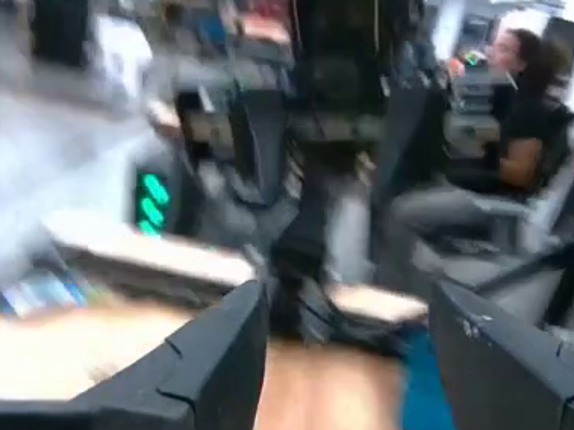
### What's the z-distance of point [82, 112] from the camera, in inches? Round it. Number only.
180

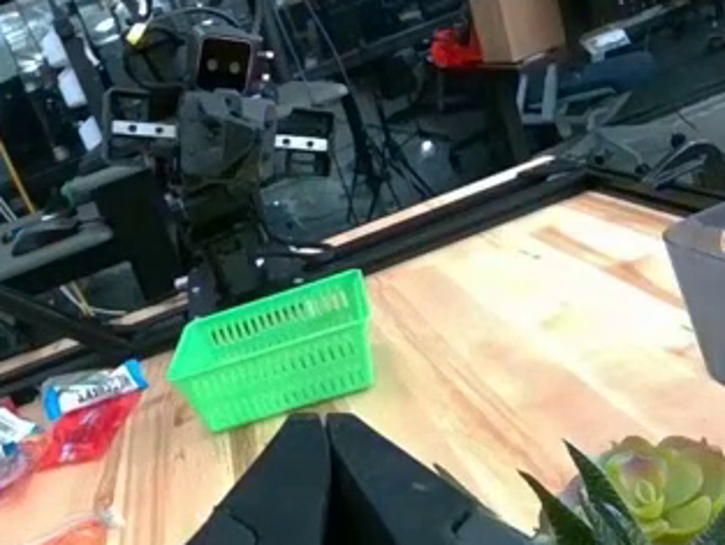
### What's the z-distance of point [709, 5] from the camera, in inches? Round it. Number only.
96

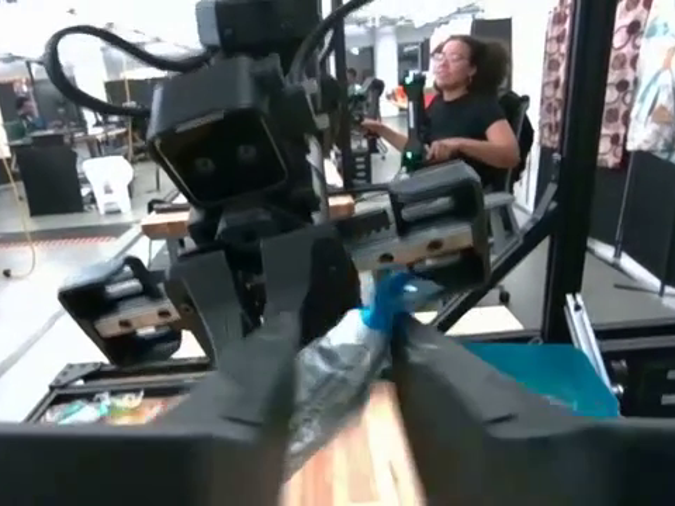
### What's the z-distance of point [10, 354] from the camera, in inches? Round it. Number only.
96

